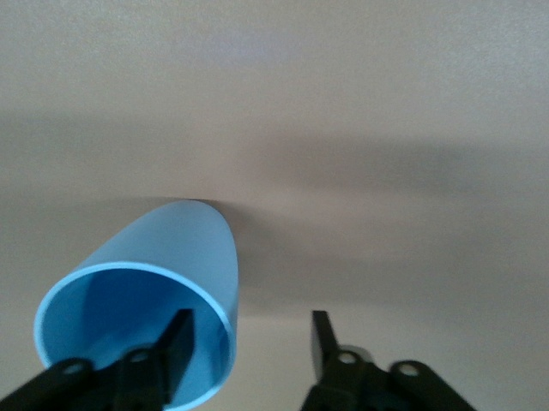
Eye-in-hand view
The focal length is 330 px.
- What is the true 3D distance from the spot at (16, 93) to the spot at (438, 256)?
- Just about 0.291 metres.
- Does the spot at (283, 106) fall at a range of less than 0.34 metres from the camera? Return a boolean.
- true
- I need to know which of the spot at (16, 93) and the spot at (99, 232) is farther from the camera.
- The spot at (99, 232) is more distant.
- distance from camera to the spot at (373, 100)?
- Roughly 0.197 metres.
- Tell me the distance between the camera and the spot at (438, 256).
- Its depth is about 0.233 metres.
- How far away does the spot at (437, 167) sit from the point where this was shot?
- Somewhere near 0.211 metres.
- How far is the spot at (183, 191) from me, looking through this camera?
- Roughly 0.218 metres from the viewpoint.
